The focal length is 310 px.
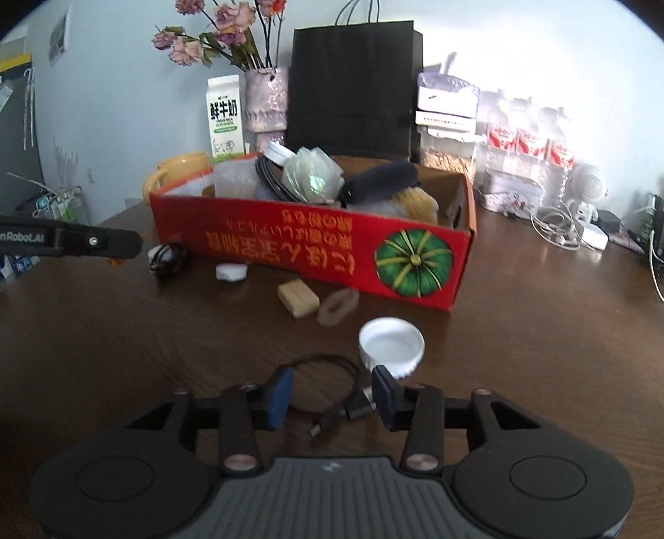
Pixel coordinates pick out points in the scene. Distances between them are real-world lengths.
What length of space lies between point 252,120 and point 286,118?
77 millimetres

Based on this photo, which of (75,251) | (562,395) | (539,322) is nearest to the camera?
(75,251)

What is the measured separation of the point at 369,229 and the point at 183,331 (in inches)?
6.31

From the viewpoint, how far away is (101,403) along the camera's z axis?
15.6cm

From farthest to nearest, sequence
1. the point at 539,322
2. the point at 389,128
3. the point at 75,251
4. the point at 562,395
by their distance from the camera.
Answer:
the point at 389,128, the point at 539,322, the point at 562,395, the point at 75,251

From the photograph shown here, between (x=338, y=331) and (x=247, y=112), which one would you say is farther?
(x=247, y=112)

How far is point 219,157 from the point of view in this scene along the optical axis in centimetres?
59.6

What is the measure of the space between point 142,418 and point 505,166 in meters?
0.634

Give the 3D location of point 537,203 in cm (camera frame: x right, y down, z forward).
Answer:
(35.2, -16.4, 42.7)

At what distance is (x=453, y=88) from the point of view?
38.4 centimetres

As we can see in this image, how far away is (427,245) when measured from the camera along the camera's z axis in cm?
21.2

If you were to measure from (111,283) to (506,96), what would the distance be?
0.693 metres

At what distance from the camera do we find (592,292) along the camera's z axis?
0.884 feet

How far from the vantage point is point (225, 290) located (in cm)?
25.9

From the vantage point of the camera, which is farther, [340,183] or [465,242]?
[340,183]

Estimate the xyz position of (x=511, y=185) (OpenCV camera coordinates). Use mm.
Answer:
(299, -192, 430)

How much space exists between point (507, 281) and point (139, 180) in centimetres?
130.8

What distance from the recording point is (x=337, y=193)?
30.1 centimetres

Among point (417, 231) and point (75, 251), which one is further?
point (417, 231)

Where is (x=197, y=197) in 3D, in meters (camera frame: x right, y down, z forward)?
(-0.127, -0.096, 0.260)

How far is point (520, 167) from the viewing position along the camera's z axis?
0.472m

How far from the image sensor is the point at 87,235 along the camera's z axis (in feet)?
0.388

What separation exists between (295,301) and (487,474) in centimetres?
19.3
